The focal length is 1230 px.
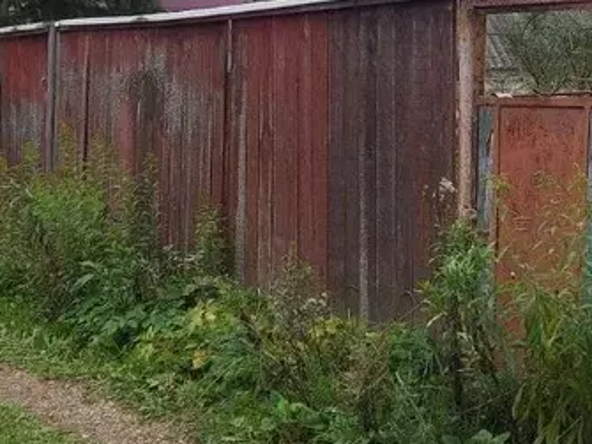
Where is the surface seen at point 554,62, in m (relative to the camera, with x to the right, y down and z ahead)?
(1.98, -1.22, 9.29)

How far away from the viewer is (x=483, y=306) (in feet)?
15.6

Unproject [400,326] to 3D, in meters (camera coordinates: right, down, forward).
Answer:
(0.50, 0.49, 5.80)

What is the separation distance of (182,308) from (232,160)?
0.99m

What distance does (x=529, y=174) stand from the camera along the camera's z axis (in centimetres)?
557

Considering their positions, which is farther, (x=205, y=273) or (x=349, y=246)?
(x=205, y=273)

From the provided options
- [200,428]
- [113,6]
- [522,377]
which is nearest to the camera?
[522,377]

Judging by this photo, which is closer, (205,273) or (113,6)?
(205,273)

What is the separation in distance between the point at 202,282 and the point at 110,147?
2.04 m

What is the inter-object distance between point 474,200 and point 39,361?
320 centimetres

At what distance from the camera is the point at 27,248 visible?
9.11 m

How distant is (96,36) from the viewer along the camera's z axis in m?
9.69

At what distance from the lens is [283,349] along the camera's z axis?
6308mm

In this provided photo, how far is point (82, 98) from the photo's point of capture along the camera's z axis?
32.7ft

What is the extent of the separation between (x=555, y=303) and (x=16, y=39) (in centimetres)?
786

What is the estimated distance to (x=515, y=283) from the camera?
4.59 m

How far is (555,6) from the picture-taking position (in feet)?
17.1

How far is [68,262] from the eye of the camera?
28.4ft

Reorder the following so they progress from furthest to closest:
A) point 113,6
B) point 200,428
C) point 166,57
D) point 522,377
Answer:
point 113,6
point 166,57
point 200,428
point 522,377

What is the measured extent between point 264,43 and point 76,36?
114 inches

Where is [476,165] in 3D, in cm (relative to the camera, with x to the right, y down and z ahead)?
(86, -27, 585)

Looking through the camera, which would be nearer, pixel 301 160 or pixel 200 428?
pixel 200 428

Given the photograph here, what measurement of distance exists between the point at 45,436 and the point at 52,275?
9.41 feet
